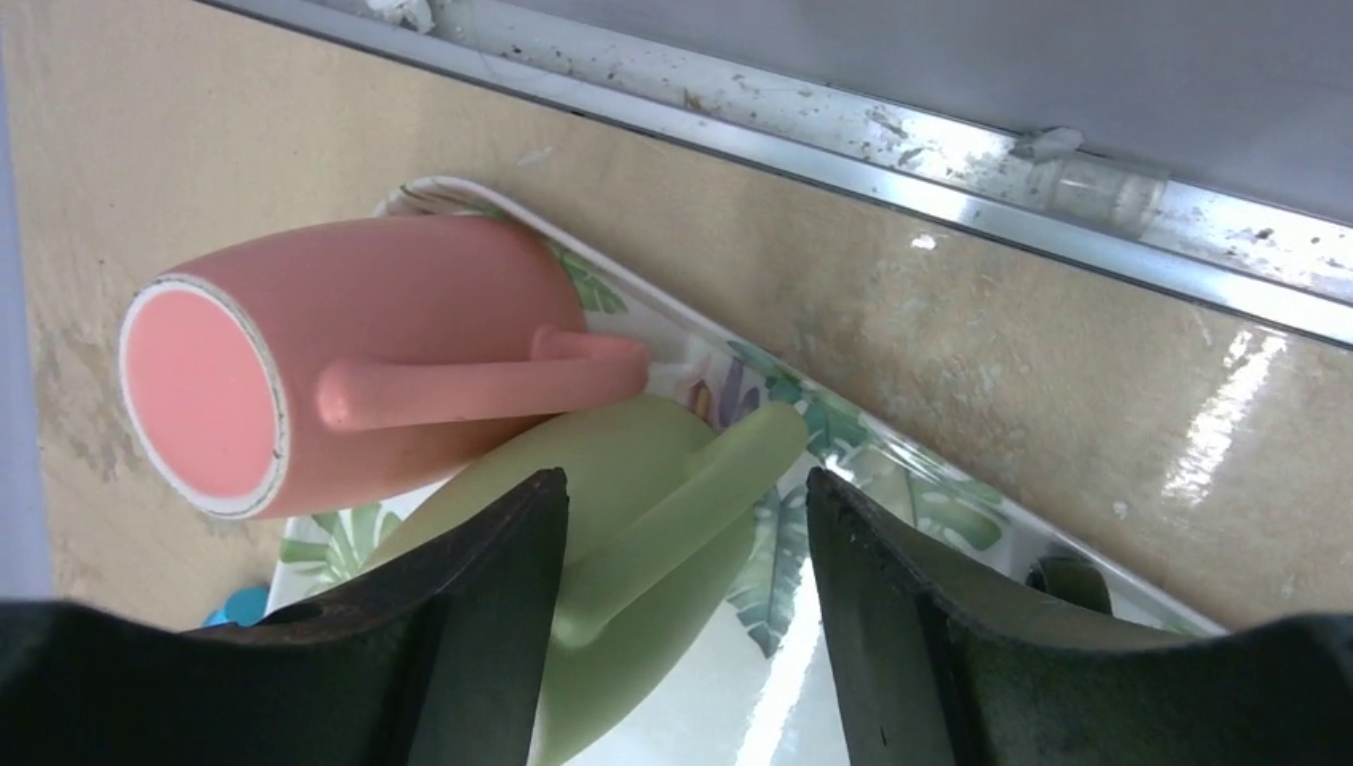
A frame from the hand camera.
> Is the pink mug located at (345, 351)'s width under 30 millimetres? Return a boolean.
false
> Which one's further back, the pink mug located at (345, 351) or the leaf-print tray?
leaf-print tray
